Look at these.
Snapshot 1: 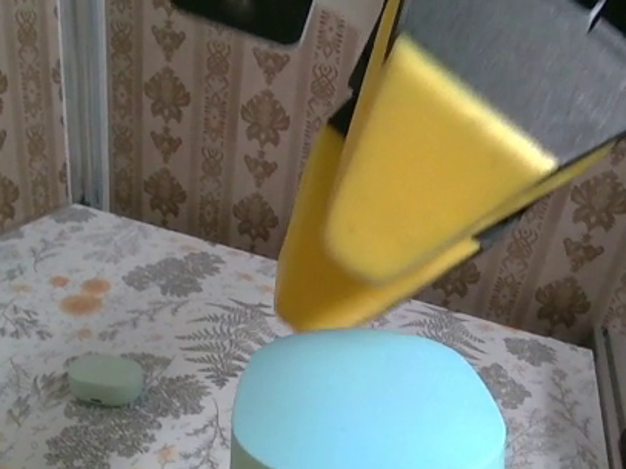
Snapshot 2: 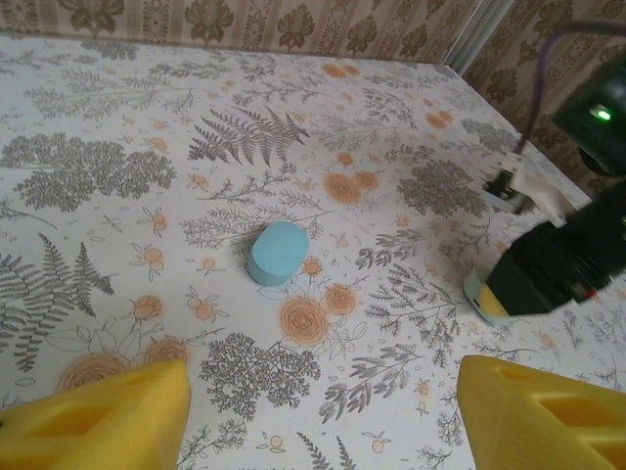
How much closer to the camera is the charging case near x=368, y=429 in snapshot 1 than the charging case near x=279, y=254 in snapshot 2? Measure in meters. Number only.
0.230
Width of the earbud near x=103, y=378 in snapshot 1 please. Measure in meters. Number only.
0.058
